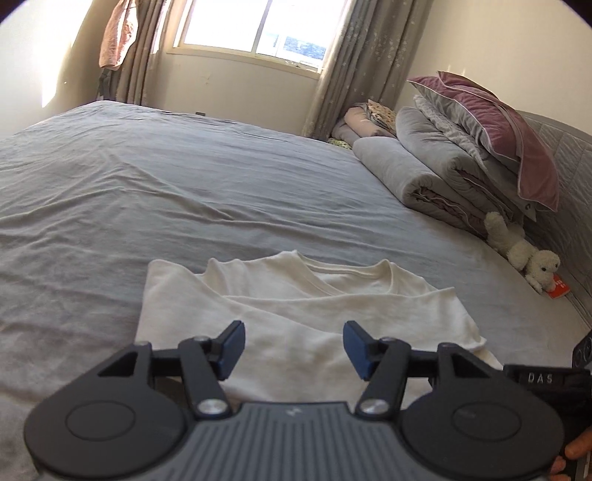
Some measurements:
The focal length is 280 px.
The gray bed at column 185, row 192 has a depth from the camera of 43.0 cm.
The z-distance from the camera to the spot at pixel column 285, row 251 is 34.8 cm.
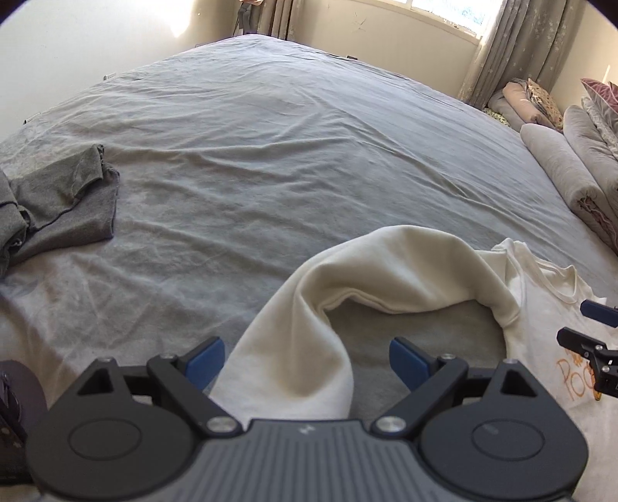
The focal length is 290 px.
The sleeve at column 386, row 263 has a depth from the camera of 21.9 cm.
The z-distance from the camera to the bed at column 290, row 135 is 39.8 cm.
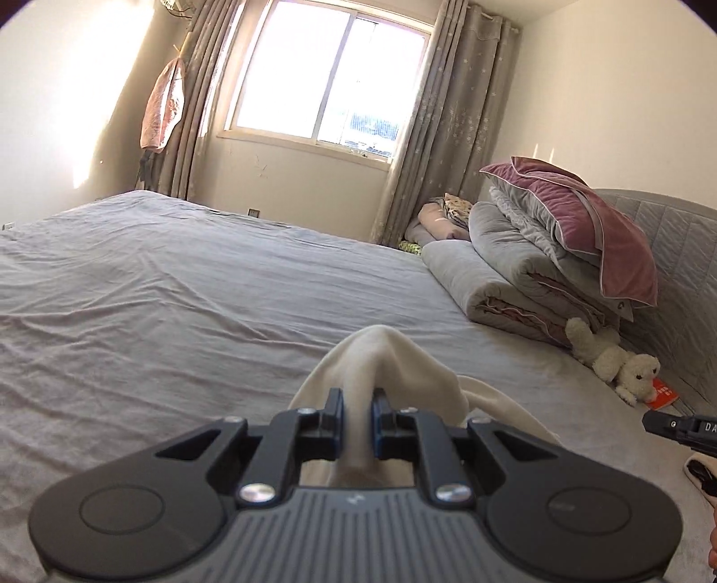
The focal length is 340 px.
The spot at pixel column 457, row 178 has a depth from the camera of 240.0 cm.
The z-distance from the camera to the spot at pixel column 411, row 220 is 243.4 cm.
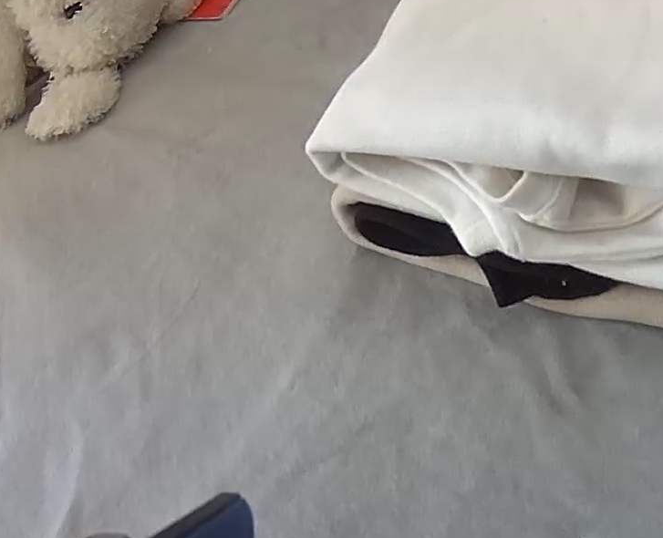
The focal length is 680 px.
The spot at pixel column 288, row 379 has a depth from the camera of 28.1 cm.
The z-distance from the camera to the cream plush dog at column 49, row 15 is 43.3 cm.
